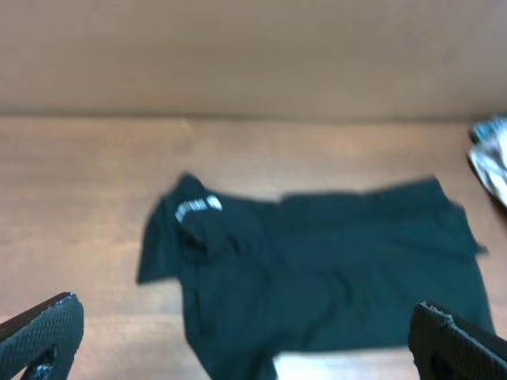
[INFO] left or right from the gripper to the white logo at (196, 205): left
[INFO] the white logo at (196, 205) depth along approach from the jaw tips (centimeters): 39.1
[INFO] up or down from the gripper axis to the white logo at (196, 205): down
